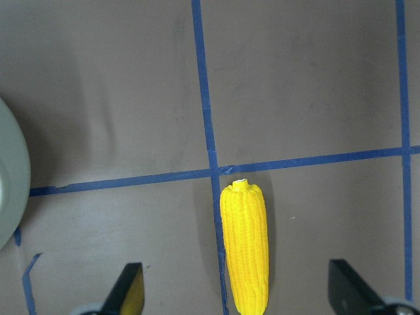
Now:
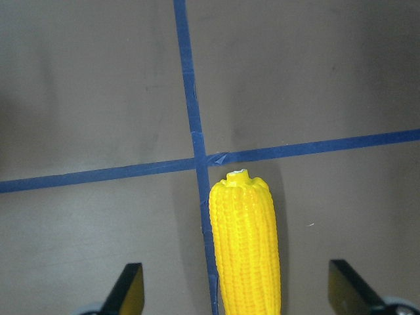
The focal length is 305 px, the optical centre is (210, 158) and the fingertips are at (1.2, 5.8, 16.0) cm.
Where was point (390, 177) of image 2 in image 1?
[350, 185]
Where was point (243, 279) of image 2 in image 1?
[242, 254]
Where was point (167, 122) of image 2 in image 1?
[190, 143]
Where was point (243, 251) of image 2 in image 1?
[243, 235]
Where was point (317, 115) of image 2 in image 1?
[298, 139]
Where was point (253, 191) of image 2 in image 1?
[250, 194]
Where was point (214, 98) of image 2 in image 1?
[225, 126]
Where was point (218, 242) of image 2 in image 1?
[226, 229]
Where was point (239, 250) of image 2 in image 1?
[240, 234]
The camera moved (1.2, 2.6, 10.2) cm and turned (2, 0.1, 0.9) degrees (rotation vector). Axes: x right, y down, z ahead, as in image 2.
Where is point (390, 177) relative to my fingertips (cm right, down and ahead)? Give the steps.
In image 1: (350, 185)
Lens distortion: small
Corrected for the turn = (350, 185) rotated by (-2, -0.1, -0.9) degrees = (350, 194)
Disparity in x = 350 - 390 = -40 px
Pixels from centre = 350 - 210 = 140 px
Depth = (focal length * move right - pixels from centre * move ahead) / disparity = (305 * 1.2 - 140 * 10.2) / (-40) = (366 - 1428) / (-40) = -1062 / (-40) = 26.6 cm
Right of the camera = (x - centre x) * depth / focal length = (390 - 210) * 26.6 / 305 = 15.7 cm
Down from the camera = (y - centre y) * depth / focal length = (177 - 158) * 26.6 / 305 = 1.7 cm
From the fingertips = (right, down, depth) - fingertips = (15.7, 1.7, 26.6) - (1.2, 5.8, 16.0) = (14.5, -4.1, 10.6) cm
If I closed now, would that point be between the fingertips? no
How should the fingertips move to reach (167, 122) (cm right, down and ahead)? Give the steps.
In image 1: (190, 143)
Lens distortion: small
Corrected for the turn = (190, 143) rotated by (-2, -0.1, -0.9) degrees = (189, 154)
Disparity in y = 154 - 122 = 32 px
Pixels from centre = 154 - 158 = -4 px
Depth = (focal length * move down - pixels from centre * move ahead) / disparity = (305 * 2.6 - (-4) * 10.2) / 32 = (793 - (-40.8)) / 32 = 833.8 / 32 = 26.1 cm
Right of the camera = (x - centre x) * depth / focal length = (167 - 210) * 26.1 / 305 = -3.7 cm
Down from the camera = (y - centre y) * depth / focal length = (122 - 158) * 26.1 / 305 = -3.1 cm
From the fingertips = (right, down, depth) - fingertips = (-3.7, -3.1, 26.1) - (1.2, 5.8, 16.0) = (-4.9, -8.9, 10.1) cm
If I closed now, would that point be between the fingertips? no
